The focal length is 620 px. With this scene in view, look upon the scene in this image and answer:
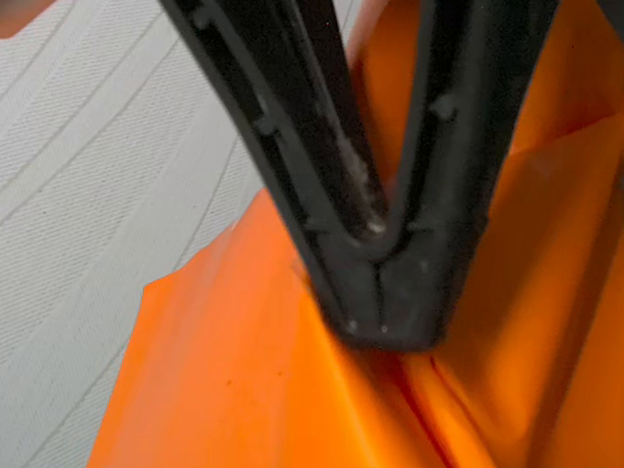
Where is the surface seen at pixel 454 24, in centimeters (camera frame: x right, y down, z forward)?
(1.7, -2.3, 7.0)

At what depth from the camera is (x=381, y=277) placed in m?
0.084

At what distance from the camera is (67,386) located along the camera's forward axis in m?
0.488

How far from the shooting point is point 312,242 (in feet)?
0.284

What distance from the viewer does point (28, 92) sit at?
497 mm

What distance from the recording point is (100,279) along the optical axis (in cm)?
49.9

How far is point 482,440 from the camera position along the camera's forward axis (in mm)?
76

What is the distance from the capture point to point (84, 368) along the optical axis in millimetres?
492

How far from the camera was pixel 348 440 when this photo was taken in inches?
2.88

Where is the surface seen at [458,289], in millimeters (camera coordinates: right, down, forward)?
(20, 7, 82)

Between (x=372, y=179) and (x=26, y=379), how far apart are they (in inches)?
17.77

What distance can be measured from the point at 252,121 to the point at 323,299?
25mm

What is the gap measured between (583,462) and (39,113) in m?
0.489

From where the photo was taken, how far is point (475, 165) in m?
0.074

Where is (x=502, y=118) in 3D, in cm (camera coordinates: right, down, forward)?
(2.4, -1.3, 7.3)

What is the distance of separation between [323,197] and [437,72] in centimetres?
2.3
